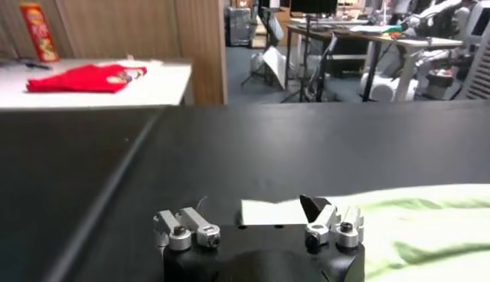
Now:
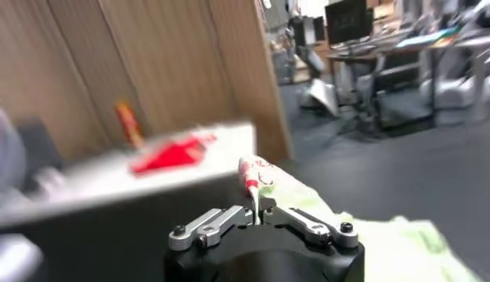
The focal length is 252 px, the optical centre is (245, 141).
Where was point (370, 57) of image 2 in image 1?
[325, 35]
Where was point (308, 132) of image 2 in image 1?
[253, 98]
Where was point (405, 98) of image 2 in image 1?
[346, 85]
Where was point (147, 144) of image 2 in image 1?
[61, 64]
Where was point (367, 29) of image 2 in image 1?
[329, 5]
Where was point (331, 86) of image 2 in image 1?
[284, 58]
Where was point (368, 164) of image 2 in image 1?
[292, 119]
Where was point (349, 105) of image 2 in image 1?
[297, 79]
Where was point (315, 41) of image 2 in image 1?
[278, 6]
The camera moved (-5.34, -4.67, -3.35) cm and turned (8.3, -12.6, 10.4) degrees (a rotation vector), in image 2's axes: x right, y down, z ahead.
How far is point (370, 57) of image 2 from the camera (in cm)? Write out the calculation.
Match in image 1: (325, 35)
Lens distortion: small
With the camera's turn undone = (325, 35) rotated by (-8.3, 12.6, -10.4) degrees = (366, 50)
Parallax in y = 50 − 57 = -7 px, too small to triangulate
Depth ≈ 202.8 cm
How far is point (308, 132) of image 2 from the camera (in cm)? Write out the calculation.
Match in image 1: (253, 98)
Lens distortion: small
With the camera's turn undone = (253, 98) rotated by (-8.3, 12.6, -10.4) degrees = (304, 128)
Parallax in x = 304 − 308 = -4 px, too small to triangulate
Depth ≈ 290.0 cm
